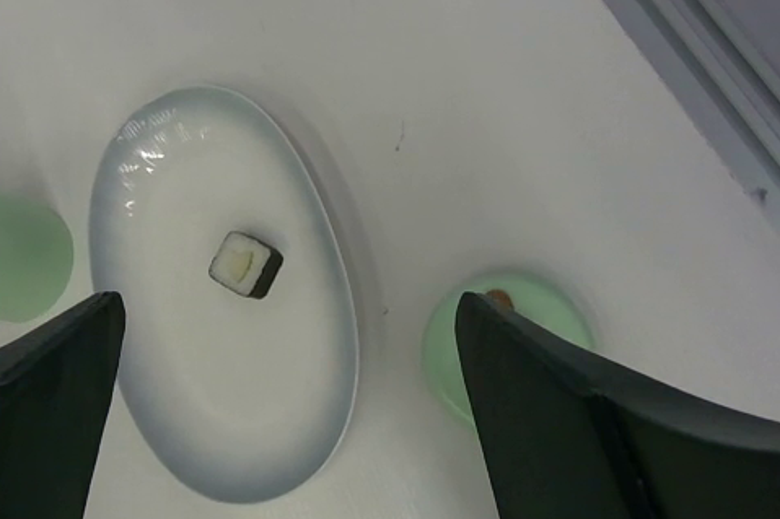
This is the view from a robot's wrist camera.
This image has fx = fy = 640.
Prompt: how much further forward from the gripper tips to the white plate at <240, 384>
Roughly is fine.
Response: 5 inches in the pointing direction.

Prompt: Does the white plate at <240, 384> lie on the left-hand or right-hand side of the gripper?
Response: Confirmed: left.

